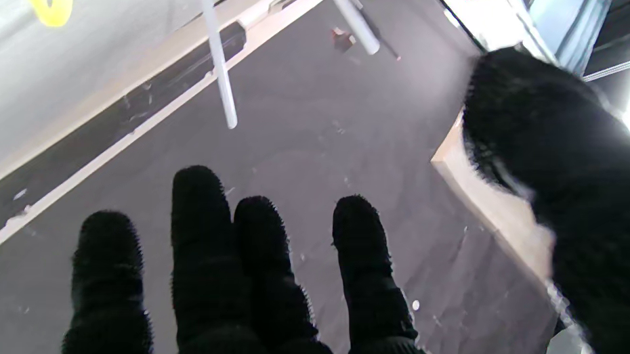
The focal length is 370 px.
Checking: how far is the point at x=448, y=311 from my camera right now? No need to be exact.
79cm.
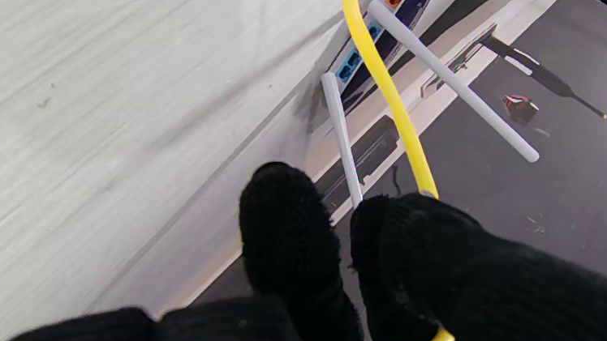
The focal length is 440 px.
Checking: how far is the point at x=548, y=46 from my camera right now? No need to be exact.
82cm.
